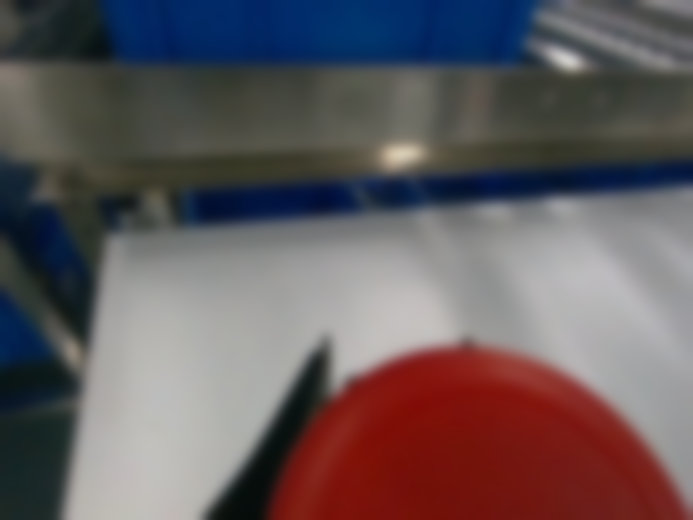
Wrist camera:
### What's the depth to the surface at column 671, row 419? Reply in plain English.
That's 15 inches.

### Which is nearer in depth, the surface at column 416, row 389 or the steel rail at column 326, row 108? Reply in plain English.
The surface at column 416, row 389 is the nearer one.

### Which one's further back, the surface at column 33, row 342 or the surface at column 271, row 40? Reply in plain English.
That would be the surface at column 33, row 342.

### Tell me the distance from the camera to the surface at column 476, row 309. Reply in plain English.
Somewhere near 17 inches.

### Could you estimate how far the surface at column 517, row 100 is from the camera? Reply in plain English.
Looks like 15 inches.

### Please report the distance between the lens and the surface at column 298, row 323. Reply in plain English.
Roughly 15 inches from the viewpoint.

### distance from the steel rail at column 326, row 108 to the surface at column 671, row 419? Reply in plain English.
About 15 inches.

